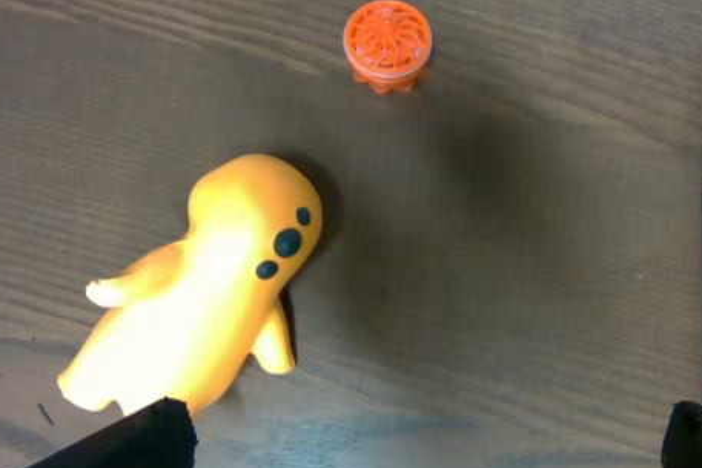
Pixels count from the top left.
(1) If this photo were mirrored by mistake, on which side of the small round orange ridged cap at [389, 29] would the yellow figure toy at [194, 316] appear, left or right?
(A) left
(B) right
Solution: B
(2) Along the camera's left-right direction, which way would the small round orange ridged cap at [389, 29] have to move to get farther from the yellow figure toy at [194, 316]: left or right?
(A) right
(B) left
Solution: A
